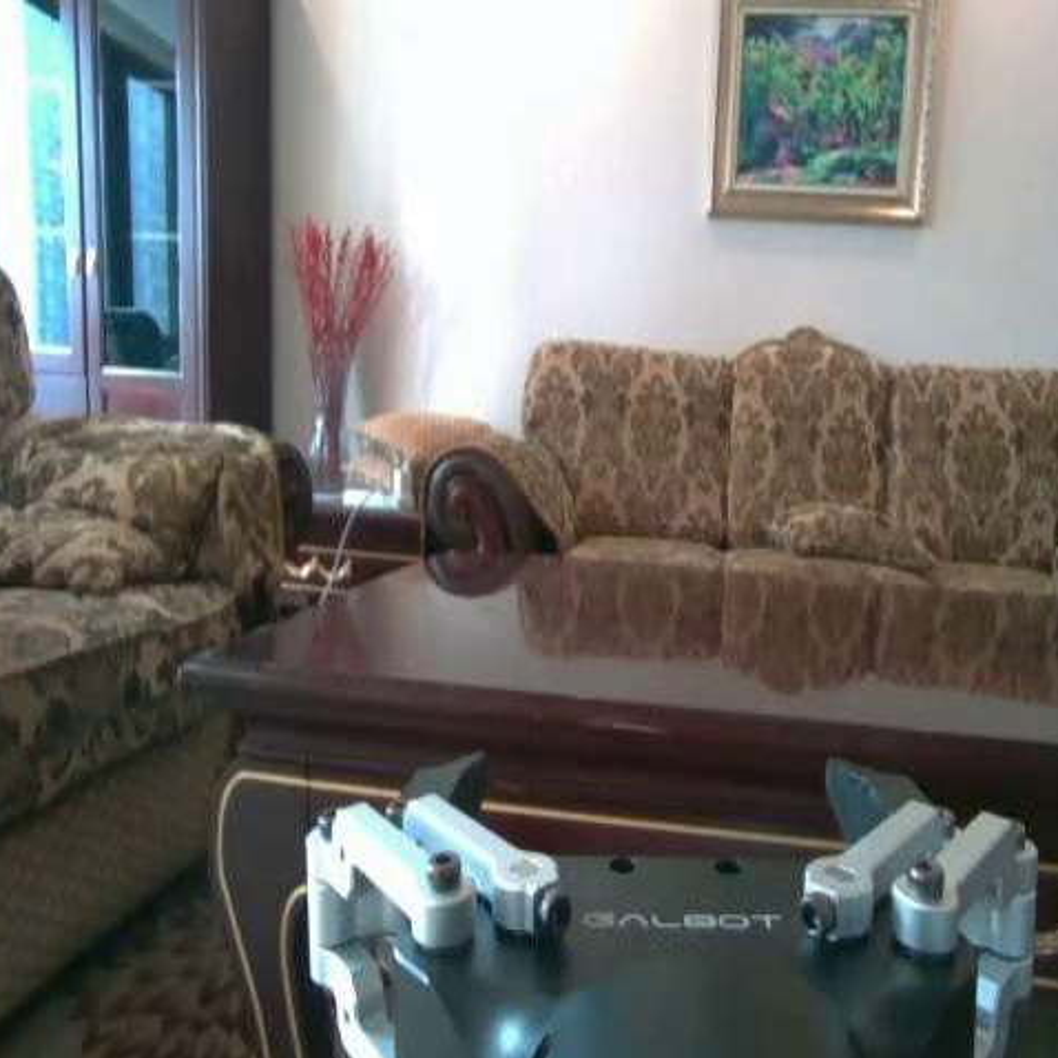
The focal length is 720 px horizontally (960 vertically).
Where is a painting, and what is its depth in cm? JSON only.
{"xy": [826, 78], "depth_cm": 267.9}
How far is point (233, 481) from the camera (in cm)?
148.9
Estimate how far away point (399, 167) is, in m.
2.88
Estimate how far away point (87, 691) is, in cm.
105.1
